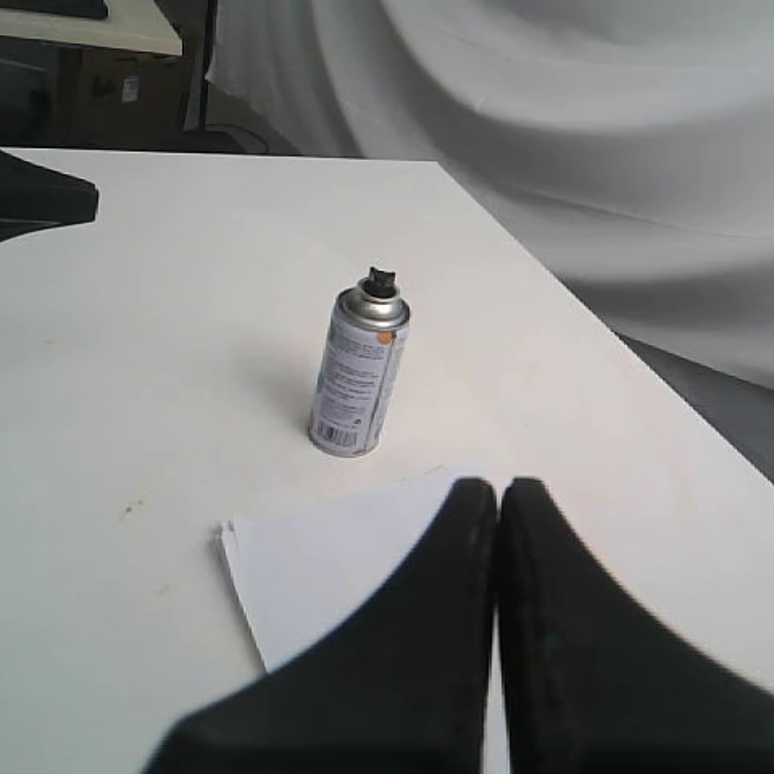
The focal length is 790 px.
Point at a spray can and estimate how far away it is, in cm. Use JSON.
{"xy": [368, 329], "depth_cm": 57.0}
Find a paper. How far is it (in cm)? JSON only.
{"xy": [307, 565], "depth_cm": 54.6}
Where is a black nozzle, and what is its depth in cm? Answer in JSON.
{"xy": [379, 282], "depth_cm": 57.8}
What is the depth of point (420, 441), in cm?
68.1
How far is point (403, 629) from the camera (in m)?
0.07
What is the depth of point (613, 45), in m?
1.19
